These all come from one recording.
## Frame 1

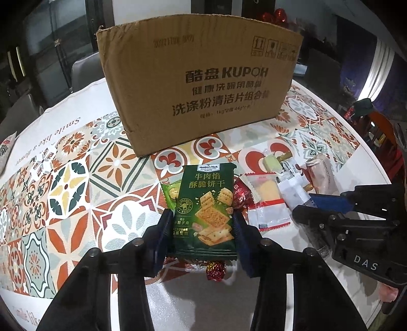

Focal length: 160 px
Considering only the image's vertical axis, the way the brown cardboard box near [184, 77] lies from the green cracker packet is up.
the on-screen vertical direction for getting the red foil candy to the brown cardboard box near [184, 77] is up
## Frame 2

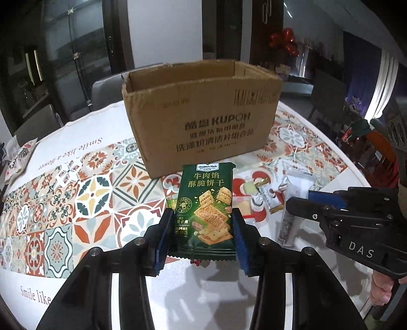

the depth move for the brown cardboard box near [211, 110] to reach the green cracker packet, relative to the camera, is closer
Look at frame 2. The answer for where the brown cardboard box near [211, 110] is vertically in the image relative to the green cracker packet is up.
